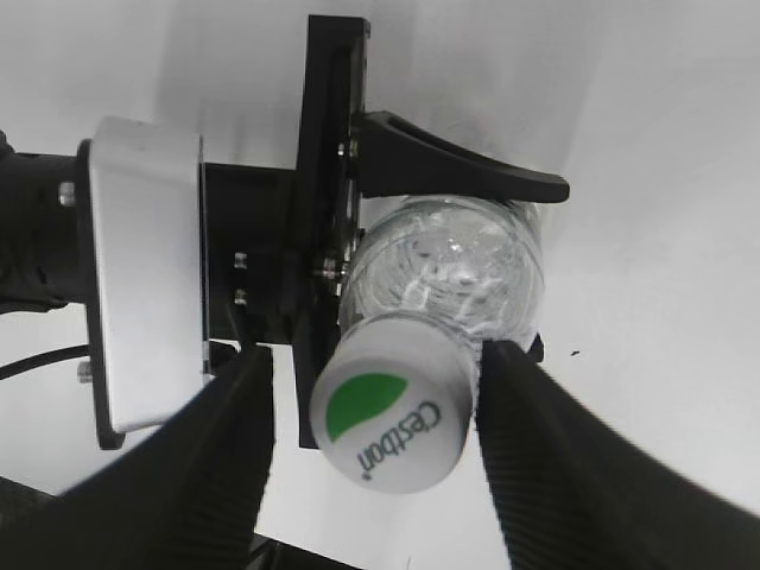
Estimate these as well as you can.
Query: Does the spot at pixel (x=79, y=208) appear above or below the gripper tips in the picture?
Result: The spot at pixel (x=79, y=208) appears above the gripper tips in the picture.
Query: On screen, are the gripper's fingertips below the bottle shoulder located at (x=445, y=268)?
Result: Yes.
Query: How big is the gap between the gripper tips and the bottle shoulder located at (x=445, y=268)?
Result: 0.052 meters away.
